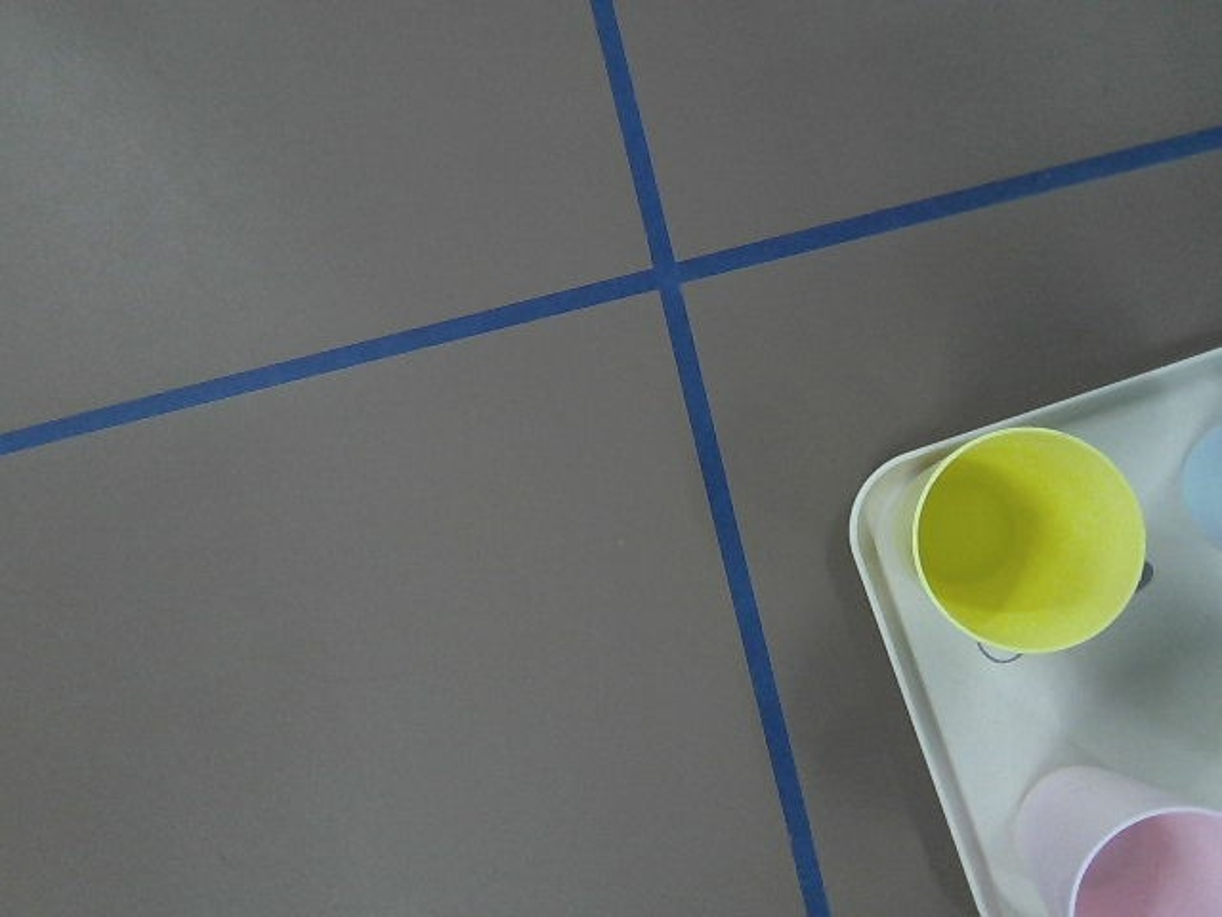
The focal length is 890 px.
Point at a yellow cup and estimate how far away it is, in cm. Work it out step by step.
Location: (1028, 530)
Opposite edges: (911, 540), (1144, 540)
Apparent size = 1144 - 911 = 233 px
Real size ~ 9.5 cm
Depth = focal length * real size / apparent size = 890 * 9.5 / 233 = 36.3 cm
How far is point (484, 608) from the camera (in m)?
0.404
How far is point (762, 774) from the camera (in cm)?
39.0
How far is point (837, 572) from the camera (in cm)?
39.1
